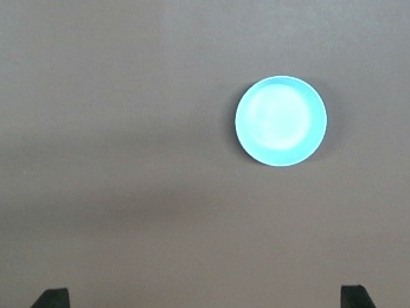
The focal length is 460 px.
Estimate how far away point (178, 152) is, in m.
0.649
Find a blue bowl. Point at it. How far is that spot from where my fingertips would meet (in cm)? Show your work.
Where the fingertips would meet: at (206, 294), depth ≈ 16.4 cm
Blue bowl: at (281, 121), depth ≈ 64.0 cm
Forward = object depth - fingertip depth = 64.0 - 16.4 = 47.6 cm
Right of the fingertips ≈ 7.3 cm
Down from the fingertips ≈ -6.8 cm
Total distance = √(forward² + right² + down²) = √(47.6² + 7.3² + (-6.8)²) = 48.6 cm
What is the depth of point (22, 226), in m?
0.663
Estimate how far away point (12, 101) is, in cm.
63.6
